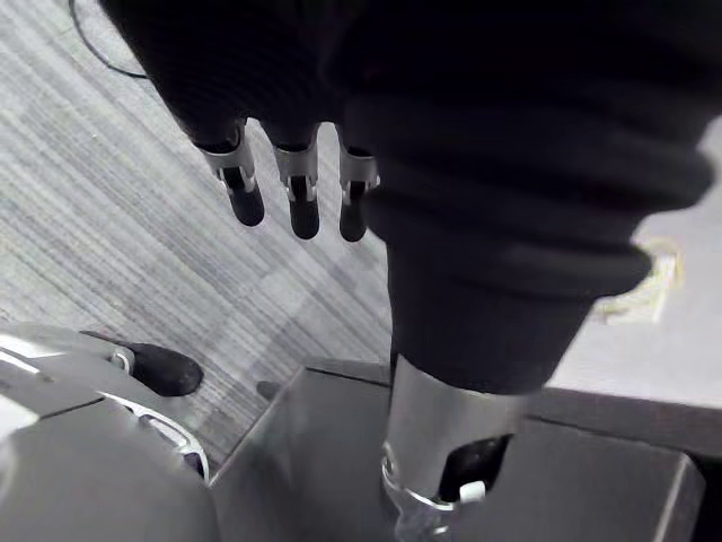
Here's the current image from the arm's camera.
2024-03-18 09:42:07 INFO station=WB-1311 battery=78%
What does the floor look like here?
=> The floor is grey with a streaky, striped pattern.
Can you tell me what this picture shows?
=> It is a close-up view from a robot's wrist, with a dark mechanical hand and its metal-jointed fingers reaching over grey furniture-like surfaces and a streaked grey floor.
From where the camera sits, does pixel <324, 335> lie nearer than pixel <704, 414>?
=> No
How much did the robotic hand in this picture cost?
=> I can't tell the price of the robotic hand from a photo.
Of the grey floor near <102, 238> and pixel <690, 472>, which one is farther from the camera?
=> The grey floor near <102, 238>
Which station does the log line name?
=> The log line names station WB-1311.
